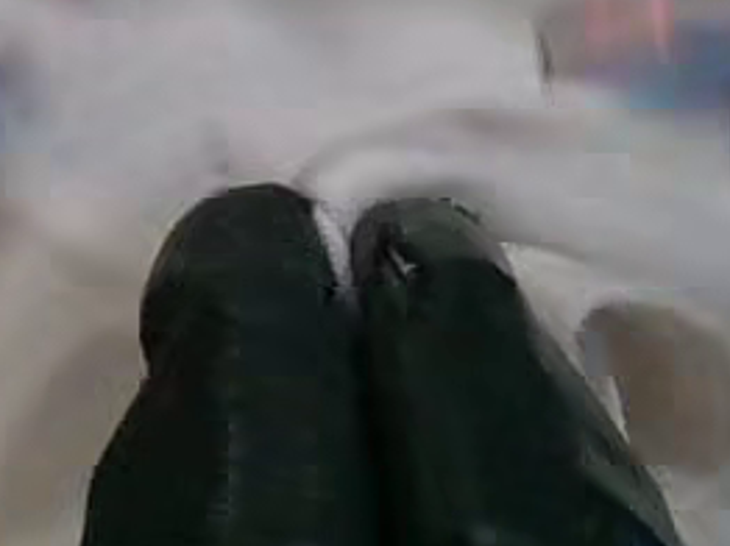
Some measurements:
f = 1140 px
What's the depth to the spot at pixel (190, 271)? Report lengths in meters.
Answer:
The spot at pixel (190, 271) has a depth from the camera of 0.077 m.
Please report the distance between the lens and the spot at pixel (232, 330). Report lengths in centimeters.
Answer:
Looking through the camera, the spot at pixel (232, 330) is about 6.9 cm away.
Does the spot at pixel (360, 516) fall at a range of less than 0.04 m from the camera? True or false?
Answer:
False.
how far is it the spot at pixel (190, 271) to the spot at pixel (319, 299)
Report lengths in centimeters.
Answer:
The segment joining the spot at pixel (190, 271) and the spot at pixel (319, 299) has a length of 0.9 cm.
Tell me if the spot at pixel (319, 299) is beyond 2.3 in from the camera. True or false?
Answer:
True.
